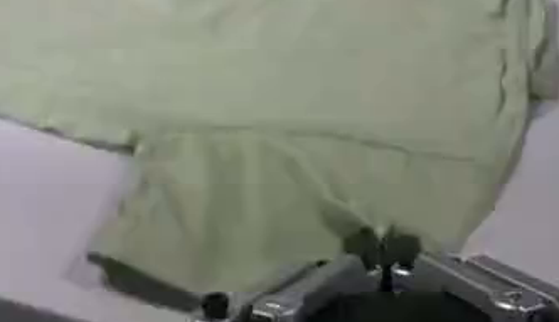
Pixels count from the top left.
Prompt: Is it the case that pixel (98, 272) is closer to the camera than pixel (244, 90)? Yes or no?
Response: Yes.

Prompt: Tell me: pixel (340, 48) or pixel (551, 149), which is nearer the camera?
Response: Pixel (551, 149).

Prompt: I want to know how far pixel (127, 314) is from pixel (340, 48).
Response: 25.4cm.

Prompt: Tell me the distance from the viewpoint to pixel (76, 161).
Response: 31.5cm.

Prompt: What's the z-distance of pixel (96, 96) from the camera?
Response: 36.5cm.

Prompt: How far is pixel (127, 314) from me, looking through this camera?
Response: 23.0cm.

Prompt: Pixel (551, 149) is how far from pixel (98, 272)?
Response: 24.1cm.

